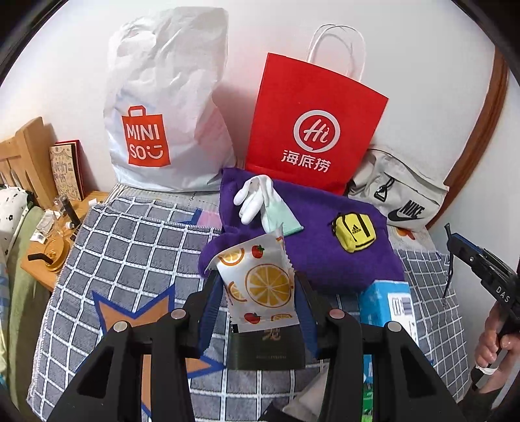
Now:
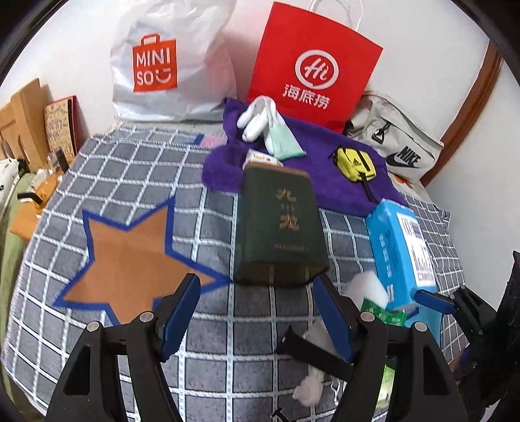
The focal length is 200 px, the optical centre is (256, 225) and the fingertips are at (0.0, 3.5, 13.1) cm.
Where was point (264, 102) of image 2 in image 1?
[258, 180]
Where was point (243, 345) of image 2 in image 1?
[233, 414]
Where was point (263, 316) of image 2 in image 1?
[251, 393]
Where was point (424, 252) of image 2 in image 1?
[412, 327]
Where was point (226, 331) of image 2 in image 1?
[220, 404]
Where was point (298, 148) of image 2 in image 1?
[295, 223]
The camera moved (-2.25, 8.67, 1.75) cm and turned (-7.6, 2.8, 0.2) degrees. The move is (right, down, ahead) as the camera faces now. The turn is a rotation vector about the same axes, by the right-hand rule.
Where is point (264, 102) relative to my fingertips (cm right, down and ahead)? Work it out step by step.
Match in image 1: (258, 180)
Lens distortion: too large to triangulate
Depth ≈ 26.7 cm
Right of the camera ≈ 1.1 cm
Down from the camera ≈ -19.1 cm
Offset = (right, down, depth) − fingertips = (1.1, -19.1, 26.7) − (0.0, 3.5, 13.1) = (1.1, -22.6, 13.6) cm
Between the fingers? no
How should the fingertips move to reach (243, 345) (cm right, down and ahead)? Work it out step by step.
Match in image 1: (233, 414)
Lens distortion: too large to triangulate
Depth ≈ 16.1 cm
Right of the camera ≈ -1.2 cm
Down from the camera ≈ 11.1 cm
Offset = (right, down, depth) − fingertips = (-1.2, 11.1, 16.1) − (0.0, 3.5, 13.1) = (-1.2, 7.6, 3.0) cm
Between the fingers? no
